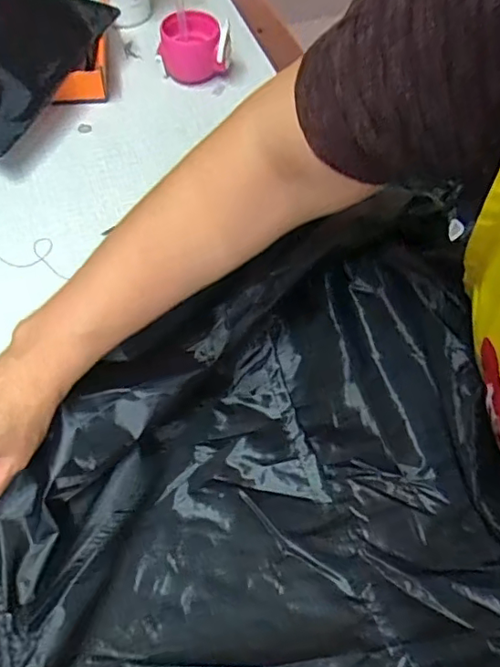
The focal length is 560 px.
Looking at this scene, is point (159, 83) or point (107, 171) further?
point (159, 83)

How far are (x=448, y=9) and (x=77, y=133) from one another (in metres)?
0.47

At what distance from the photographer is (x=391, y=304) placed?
17.86 inches

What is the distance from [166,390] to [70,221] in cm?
25.5

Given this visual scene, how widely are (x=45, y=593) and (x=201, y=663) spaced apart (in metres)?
0.11

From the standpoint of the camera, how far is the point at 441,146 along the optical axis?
291 mm

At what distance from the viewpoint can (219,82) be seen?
692 millimetres

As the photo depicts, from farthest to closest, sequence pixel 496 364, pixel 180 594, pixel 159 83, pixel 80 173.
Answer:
pixel 159 83
pixel 80 173
pixel 180 594
pixel 496 364

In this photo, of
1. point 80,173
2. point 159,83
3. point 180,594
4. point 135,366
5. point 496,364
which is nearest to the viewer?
point 496,364

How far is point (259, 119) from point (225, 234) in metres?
0.07

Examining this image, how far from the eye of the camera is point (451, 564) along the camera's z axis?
37.6 centimetres

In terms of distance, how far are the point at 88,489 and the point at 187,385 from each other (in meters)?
0.10

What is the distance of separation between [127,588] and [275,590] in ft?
0.33

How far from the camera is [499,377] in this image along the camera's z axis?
28.4 centimetres

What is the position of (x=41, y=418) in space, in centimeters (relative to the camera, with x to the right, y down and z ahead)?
(-13.3, 5.5, 34.4)

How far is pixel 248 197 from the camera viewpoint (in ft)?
1.16

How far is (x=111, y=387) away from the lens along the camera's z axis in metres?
0.37

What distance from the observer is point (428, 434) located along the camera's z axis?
41.8 cm

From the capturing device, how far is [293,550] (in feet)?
1.23

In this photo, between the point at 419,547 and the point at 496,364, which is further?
the point at 419,547

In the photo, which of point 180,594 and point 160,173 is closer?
point 180,594

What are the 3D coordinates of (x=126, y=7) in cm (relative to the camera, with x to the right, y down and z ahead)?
(-15.7, -40.0, 74.8)

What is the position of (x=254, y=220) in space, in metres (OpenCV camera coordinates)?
(0.001, -0.068, 0.363)
